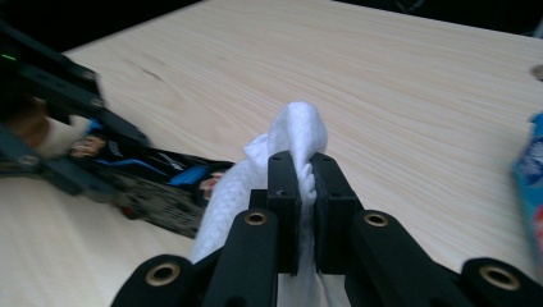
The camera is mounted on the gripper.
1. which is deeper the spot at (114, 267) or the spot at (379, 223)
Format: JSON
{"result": "spot at (114, 267)"}
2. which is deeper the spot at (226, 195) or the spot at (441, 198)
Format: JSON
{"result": "spot at (441, 198)"}
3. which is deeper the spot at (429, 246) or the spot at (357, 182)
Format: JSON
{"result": "spot at (357, 182)"}
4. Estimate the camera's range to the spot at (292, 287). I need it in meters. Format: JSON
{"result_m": 0.083}
